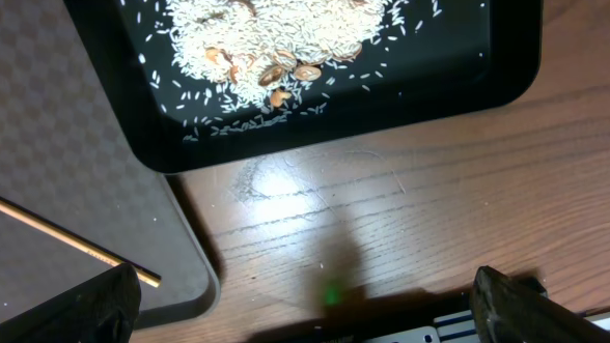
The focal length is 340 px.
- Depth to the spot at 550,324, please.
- 2.6 inches.
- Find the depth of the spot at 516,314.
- Close to 3.0 inches.
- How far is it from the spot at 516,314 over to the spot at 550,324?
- It comes to 0.4 inches.
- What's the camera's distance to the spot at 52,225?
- 12.2 inches or so.
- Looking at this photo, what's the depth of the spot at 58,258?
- Looks like 12.8 inches.
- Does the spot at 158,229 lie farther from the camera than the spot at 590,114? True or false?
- True
